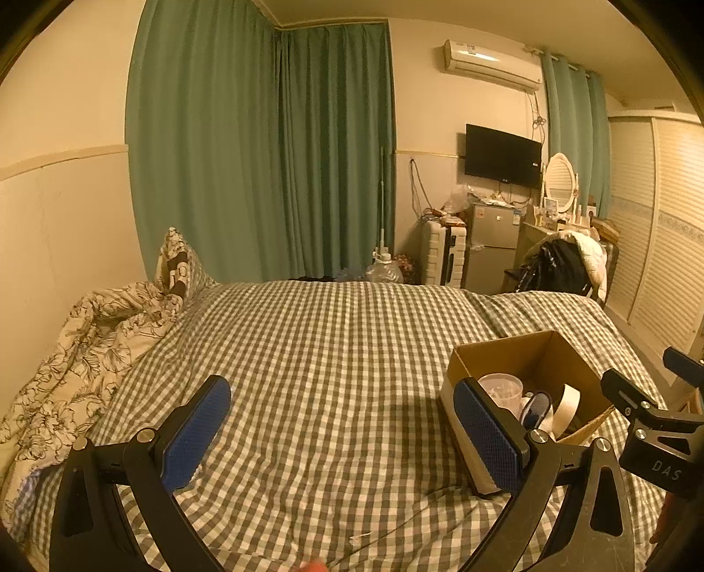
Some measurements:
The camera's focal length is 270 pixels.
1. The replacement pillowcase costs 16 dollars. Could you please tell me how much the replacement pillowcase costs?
The replacement pillowcase costs 16 dollars.
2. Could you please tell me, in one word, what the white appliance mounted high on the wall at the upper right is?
Airconditioner
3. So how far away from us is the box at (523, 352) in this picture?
36.6 centimetres.
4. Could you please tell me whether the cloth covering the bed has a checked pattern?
Yes, it does.
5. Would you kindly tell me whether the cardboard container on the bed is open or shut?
The cardboard container is open at the top.
